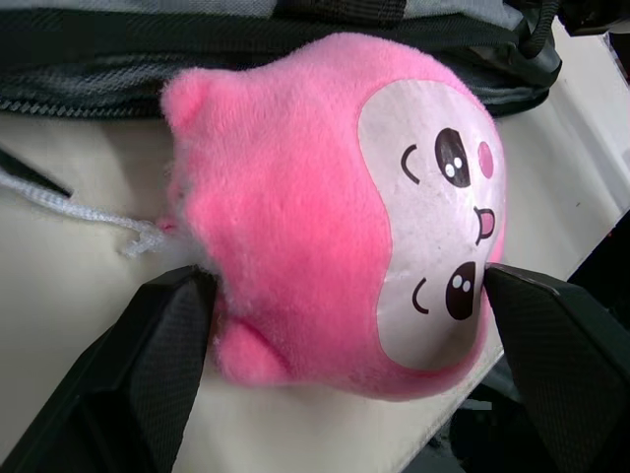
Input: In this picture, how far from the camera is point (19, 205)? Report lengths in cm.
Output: 10.1cm
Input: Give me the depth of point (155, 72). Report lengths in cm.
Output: 10.4cm
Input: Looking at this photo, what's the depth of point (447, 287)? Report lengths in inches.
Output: 3.5in
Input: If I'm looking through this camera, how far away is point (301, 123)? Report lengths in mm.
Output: 83mm
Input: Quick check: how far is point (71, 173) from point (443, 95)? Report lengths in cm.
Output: 10.3cm
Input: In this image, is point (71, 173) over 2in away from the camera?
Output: Yes
